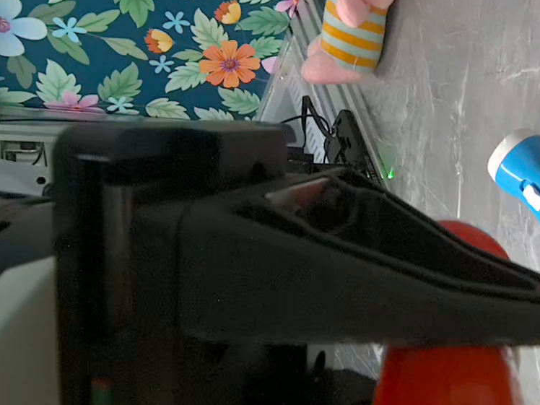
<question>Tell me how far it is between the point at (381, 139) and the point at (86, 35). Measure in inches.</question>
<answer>Close to 16.8 inches.</answer>
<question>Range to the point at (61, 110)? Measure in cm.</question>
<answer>Roughly 83.0 centimeters.</answer>
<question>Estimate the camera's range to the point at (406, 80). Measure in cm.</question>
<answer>I'd say 48.3 centimeters.</answer>
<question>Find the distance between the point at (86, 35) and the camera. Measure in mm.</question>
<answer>Estimated at 737 millimeters.</answer>
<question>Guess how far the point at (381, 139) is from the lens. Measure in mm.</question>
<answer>Close to 527 millimeters.</answer>
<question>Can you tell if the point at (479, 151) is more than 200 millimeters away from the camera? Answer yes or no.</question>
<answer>Yes.</answer>
